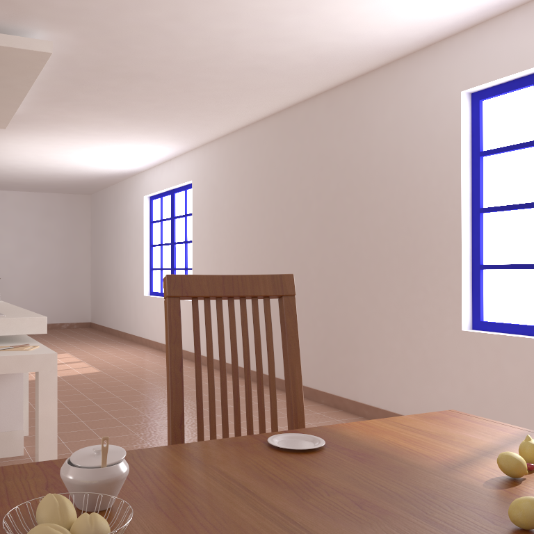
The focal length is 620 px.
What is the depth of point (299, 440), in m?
1.167
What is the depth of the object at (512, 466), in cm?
98.3
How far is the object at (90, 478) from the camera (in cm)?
87.0
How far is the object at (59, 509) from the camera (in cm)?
76.8
